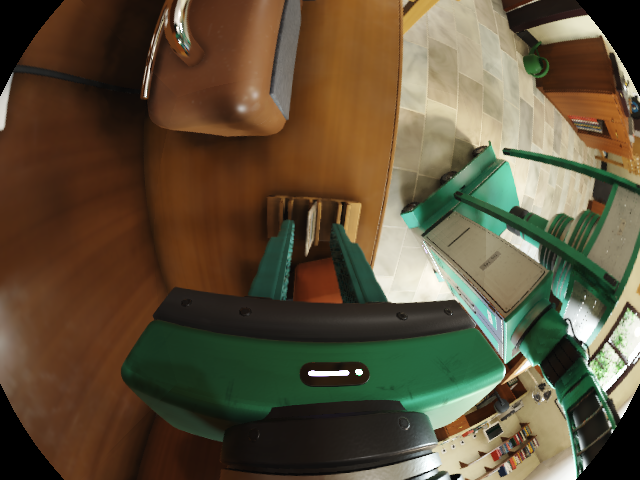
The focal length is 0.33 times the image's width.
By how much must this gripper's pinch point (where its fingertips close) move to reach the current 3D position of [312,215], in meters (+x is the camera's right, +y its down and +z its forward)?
(0.000, -0.020, 0.024)

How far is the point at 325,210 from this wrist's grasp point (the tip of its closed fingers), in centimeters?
6.3

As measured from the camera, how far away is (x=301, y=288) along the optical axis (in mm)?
238

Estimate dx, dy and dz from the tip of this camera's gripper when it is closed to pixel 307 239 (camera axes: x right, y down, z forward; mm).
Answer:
(-5, 6, 14)

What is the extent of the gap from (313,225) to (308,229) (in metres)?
0.038

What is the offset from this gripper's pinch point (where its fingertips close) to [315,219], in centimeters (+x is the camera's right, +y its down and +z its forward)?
(0.2, -1.9, 5.2)

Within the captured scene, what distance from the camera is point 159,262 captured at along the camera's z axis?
0.286m

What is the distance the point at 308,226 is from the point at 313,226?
40 mm

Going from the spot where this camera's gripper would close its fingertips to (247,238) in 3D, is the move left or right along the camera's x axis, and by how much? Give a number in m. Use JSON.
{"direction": "left", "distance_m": 0.092}

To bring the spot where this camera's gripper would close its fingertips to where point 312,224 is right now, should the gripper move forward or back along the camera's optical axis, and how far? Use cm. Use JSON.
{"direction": "forward", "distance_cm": 3.5}

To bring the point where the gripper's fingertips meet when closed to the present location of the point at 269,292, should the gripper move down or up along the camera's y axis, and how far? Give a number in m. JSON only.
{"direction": "down", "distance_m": 0.032}

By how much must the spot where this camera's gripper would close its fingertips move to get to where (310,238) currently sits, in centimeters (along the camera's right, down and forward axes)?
(-0.3, 0.5, 3.4)

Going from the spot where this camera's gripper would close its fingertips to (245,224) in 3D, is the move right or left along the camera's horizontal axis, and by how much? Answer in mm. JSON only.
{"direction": "left", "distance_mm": 92}

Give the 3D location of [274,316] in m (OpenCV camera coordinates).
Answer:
(-0.016, 0.026, 0.069)

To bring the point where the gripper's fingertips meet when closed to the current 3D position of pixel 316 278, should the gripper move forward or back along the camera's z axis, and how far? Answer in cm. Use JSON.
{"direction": "forward", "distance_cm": 4.3}

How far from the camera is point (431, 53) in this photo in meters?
0.687

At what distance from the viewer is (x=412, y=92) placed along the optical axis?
0.790m

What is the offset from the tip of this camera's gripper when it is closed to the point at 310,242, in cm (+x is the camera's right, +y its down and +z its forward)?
(-0.3, 1.0, 3.9)

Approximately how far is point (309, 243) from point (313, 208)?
0.130ft

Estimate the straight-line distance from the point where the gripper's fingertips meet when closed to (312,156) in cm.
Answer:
10.1
